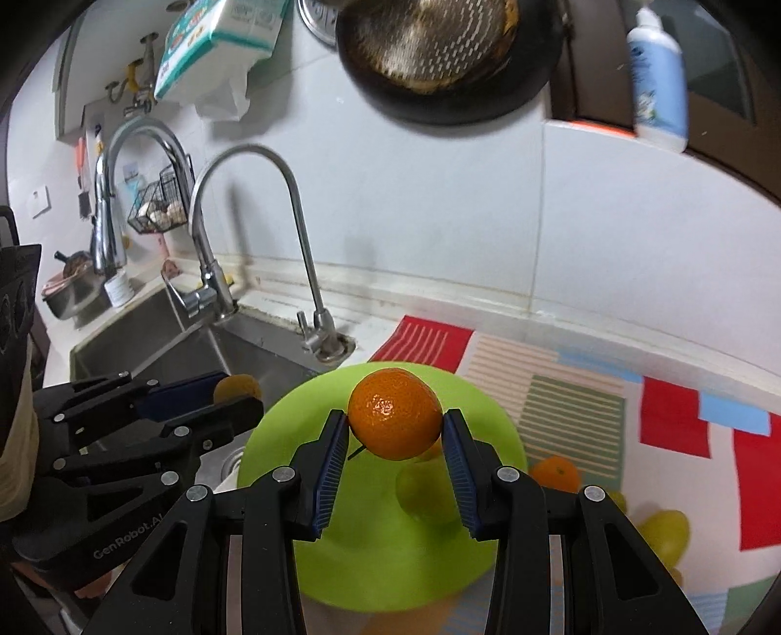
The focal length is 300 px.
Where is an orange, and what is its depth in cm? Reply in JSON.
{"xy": [394, 413], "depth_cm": 10.5}
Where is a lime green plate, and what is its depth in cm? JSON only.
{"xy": [375, 559], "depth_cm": 15.6}
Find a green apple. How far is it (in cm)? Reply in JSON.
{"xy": [424, 490], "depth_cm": 16.1}
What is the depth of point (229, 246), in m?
0.548
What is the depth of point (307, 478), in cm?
7.4
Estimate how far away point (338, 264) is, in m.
0.422
